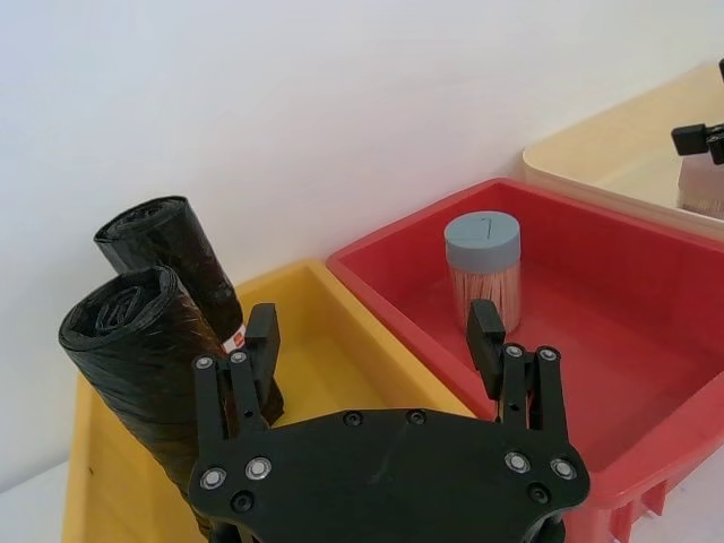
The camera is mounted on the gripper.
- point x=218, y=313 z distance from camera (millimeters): 256
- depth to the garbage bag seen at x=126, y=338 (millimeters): 144
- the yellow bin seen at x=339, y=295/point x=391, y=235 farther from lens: point x=391, y=235
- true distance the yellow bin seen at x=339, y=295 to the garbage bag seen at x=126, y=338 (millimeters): 172
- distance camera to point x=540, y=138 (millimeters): 446
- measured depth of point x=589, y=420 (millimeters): 263
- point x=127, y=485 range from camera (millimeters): 255
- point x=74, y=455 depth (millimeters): 235
